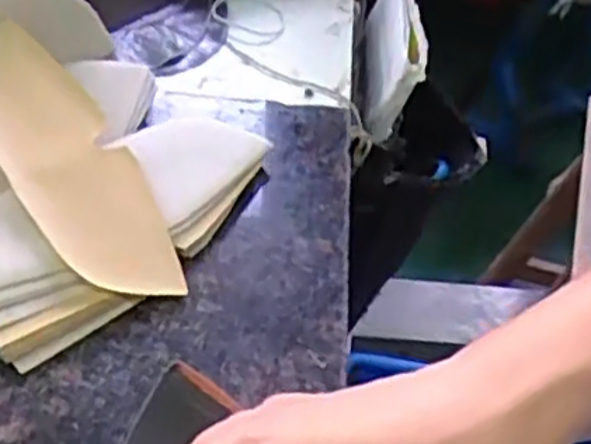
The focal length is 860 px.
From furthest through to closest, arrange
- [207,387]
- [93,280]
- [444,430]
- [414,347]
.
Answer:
[414,347], [93,280], [207,387], [444,430]

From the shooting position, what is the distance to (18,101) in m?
0.388

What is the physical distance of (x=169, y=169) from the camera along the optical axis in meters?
0.410

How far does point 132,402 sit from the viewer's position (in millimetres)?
336

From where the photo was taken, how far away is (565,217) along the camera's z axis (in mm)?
1308

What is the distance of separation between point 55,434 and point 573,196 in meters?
1.091

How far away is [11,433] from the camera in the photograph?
31.9 cm

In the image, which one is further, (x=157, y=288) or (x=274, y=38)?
(x=274, y=38)

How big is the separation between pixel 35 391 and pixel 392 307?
841mm

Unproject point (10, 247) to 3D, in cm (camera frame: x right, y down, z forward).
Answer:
(-11.9, 1.1, 35.4)

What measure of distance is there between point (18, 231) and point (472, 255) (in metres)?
1.543

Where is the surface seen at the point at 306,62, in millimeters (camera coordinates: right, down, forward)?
(7, -105, 564)

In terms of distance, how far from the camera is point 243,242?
40.8cm

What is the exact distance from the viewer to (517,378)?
0.242 meters

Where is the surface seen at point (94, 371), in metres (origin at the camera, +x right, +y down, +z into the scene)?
(-0.081, 0.060, 0.343)

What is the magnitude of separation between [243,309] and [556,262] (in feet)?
3.570

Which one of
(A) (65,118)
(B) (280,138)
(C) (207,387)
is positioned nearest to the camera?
(C) (207,387)

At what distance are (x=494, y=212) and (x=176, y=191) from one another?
140.9cm

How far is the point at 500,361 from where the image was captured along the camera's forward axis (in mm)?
251

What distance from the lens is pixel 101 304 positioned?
36.0cm

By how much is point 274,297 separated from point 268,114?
0.453ft

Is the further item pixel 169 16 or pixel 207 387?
pixel 169 16

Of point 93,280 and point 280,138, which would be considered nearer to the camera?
point 93,280
